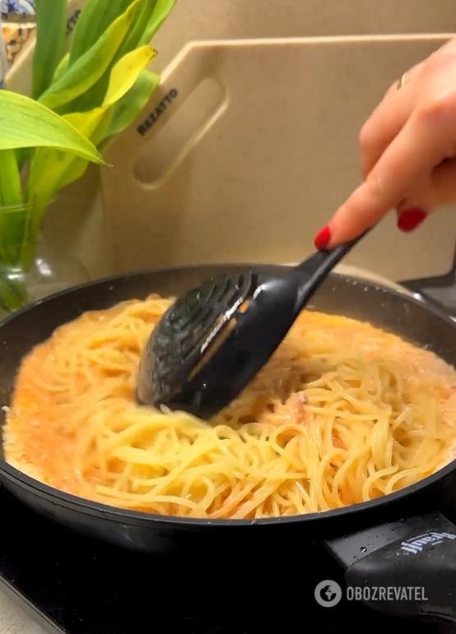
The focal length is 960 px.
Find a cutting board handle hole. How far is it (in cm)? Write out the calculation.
Position in the image: (179, 133)
Edge pixels: (139, 182), (220, 84)
Size in the image = √((220 − 139)² + (182 − 84)²) = 127 px
Actual size ≈ 9.7 cm
Distance = focal length × actual size / size in the image = 960 × 9.7 / 127 = 73.3 cm
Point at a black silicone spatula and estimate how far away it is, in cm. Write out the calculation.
Position in the image: (225, 335)
Edge pixels: (140, 402), (365, 233)
Size in the image = √((365 − 140)² + (402 − 233)²) = 281 px
Actual size ≈ 15.5 cm
Distance = focal length × actual size / size in the image = 960 × 15.5 / 281 = 53.0 cm
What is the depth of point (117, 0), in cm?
62.3
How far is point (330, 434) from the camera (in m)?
0.512
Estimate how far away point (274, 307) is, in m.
0.529
